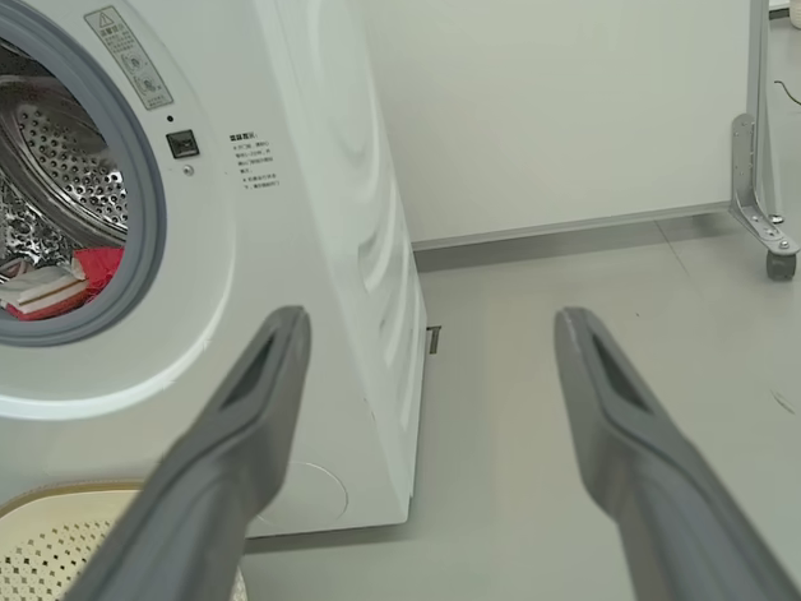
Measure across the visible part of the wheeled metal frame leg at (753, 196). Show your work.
Real size ≈ 25.2 cm
Endpoints: (732, 131), (781, 280)
Apparent size = √((781 − 732)² + (280 − 131)²) = 157 px
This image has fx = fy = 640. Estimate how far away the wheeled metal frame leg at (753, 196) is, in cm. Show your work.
Depth = focal length × real size ÷ apparent size = 640 × 25.2 ÷ 157 = 102.7 cm
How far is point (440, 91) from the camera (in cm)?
102.2
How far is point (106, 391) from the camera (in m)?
0.61
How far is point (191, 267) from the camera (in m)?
0.54
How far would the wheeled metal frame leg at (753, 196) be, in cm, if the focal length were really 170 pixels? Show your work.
Depth = focal length × real size ÷ apparent size = 170 × 25.2 ÷ 157 = 27.3 cm
